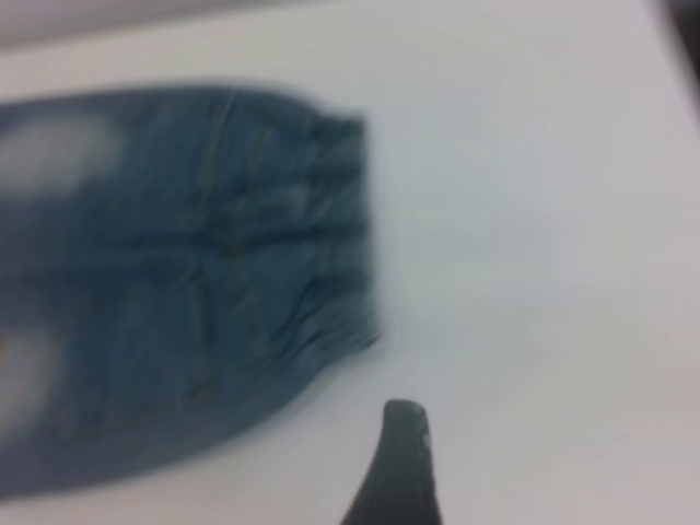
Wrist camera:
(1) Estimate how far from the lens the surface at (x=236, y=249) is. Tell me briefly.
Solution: It's about 20 inches away.
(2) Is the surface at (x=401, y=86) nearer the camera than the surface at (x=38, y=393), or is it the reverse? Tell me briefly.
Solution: The surface at (x=38, y=393) is the nearer one.
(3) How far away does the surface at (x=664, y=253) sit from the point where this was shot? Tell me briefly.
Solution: Depth: 18 inches.
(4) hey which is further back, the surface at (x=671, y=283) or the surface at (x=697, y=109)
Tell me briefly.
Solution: I'd go with the surface at (x=697, y=109).
